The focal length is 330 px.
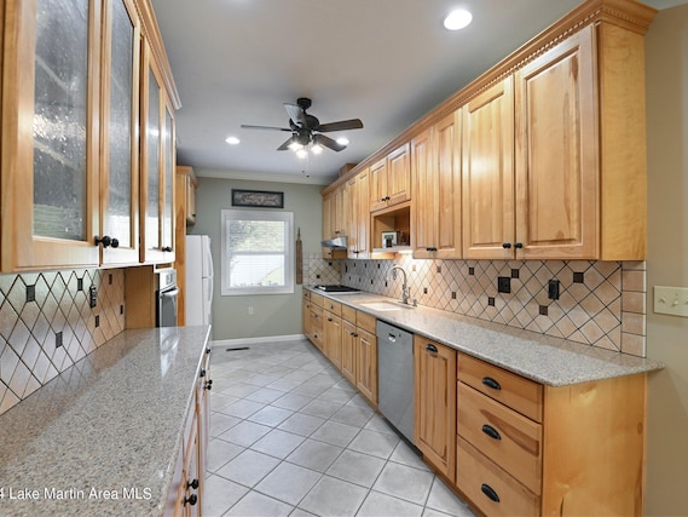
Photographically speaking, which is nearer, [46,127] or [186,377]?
[46,127]

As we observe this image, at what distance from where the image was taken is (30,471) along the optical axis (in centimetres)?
73

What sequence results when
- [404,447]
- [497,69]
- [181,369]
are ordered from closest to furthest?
1. [181,369]
2. [497,69]
3. [404,447]

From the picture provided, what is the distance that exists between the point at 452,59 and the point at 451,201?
909mm

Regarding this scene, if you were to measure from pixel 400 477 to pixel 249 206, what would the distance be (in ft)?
13.8

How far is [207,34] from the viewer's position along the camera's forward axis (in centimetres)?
192

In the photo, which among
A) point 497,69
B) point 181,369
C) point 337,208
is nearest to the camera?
point 181,369

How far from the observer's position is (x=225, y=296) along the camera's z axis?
5029 millimetres

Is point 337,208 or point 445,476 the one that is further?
point 337,208

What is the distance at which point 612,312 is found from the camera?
161 cm

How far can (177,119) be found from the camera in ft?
10.1

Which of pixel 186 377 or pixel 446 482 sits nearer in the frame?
pixel 186 377

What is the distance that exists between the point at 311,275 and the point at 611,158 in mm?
4437

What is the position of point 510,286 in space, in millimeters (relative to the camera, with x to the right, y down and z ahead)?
(1128, 188, 2214)

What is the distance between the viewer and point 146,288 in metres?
2.18

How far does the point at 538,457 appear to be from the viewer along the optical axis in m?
1.32

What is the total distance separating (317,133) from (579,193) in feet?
6.65

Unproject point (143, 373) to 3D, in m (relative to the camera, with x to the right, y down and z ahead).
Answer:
(-0.82, 0.47, 1.35)

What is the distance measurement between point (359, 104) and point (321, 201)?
2812mm

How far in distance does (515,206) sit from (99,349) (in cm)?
231

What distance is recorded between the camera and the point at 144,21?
1405 millimetres

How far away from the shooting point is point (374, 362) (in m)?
2.80

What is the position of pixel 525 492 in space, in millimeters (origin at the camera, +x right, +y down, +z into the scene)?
(765, 983, 1380)
